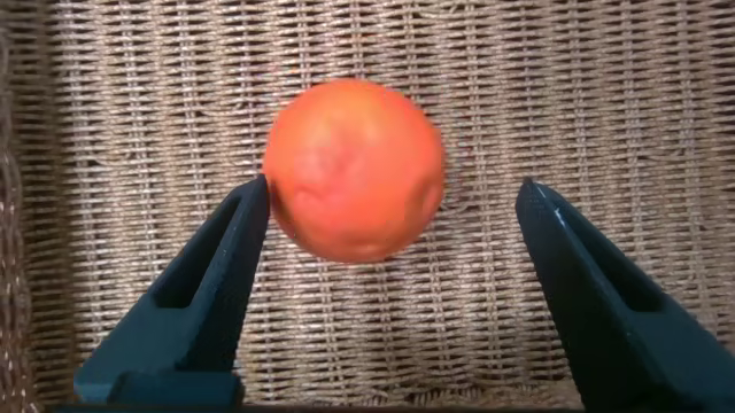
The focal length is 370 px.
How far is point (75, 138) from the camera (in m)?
0.189
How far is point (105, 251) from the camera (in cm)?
19.0
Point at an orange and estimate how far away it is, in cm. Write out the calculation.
Location: (353, 162)
Edge pixels: (349, 262), (356, 81)
Size in the image = √((356 - 349)² + (262 - 81)²) = 181 px
Actual size ≈ 6.4 cm
Depth = focal length · actual size / size in the image = 370 · 6.4 / 181 = 13.1 cm
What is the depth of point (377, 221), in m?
0.124
